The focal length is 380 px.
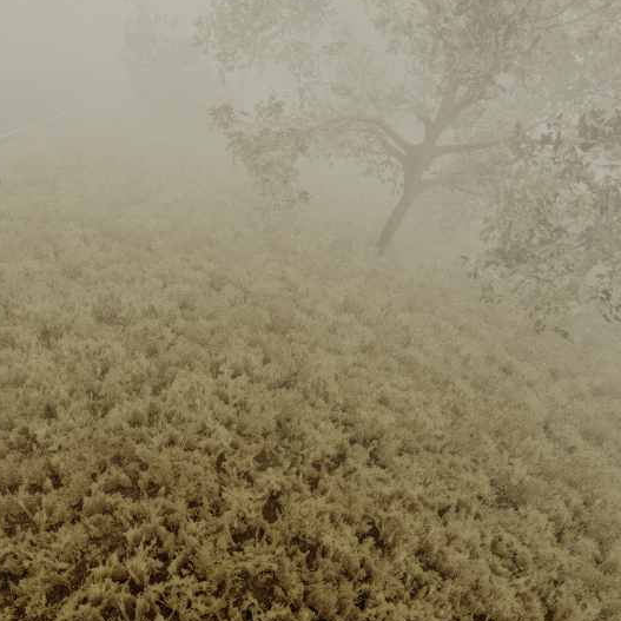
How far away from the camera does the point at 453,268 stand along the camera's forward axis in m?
14.7

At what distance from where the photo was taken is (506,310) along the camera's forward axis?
41.1 feet

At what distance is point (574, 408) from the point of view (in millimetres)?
8692

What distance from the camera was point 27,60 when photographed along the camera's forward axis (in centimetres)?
3179

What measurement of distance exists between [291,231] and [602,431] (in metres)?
9.65

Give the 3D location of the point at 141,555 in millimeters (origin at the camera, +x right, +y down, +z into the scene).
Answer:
(-1922, 2792, 4080)

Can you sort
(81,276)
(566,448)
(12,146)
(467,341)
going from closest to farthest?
(566,448) → (81,276) → (467,341) → (12,146)

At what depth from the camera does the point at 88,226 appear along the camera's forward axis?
31.8 feet

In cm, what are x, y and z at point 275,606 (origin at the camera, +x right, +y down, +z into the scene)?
(-40, 333, 409)

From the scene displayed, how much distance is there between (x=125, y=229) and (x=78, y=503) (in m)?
8.22

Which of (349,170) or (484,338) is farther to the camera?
(349,170)

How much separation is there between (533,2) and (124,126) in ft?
60.2

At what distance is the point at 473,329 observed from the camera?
35.5ft

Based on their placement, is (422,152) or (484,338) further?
(422,152)

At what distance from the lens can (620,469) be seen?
7594mm

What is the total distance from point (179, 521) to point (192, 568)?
0.80 metres

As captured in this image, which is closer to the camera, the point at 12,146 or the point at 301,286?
the point at 301,286

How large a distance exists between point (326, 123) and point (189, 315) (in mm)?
7849

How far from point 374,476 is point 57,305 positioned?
658 centimetres

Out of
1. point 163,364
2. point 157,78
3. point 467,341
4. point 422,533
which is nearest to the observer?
point 422,533

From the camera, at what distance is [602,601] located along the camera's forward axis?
516 centimetres

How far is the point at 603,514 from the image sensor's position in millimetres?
6291

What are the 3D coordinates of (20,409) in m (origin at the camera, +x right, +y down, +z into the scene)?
(-4.29, 1.47, 5.29)
